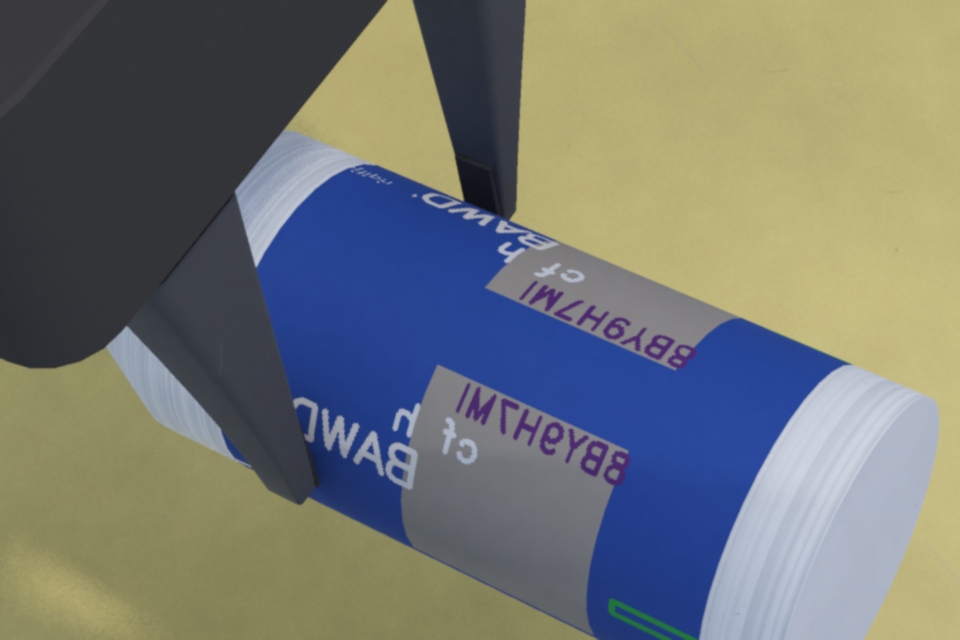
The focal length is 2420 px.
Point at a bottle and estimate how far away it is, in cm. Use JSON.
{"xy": [566, 417], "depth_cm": 42.2}
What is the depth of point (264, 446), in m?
0.424
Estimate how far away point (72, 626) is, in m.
0.557
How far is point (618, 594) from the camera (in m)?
0.422
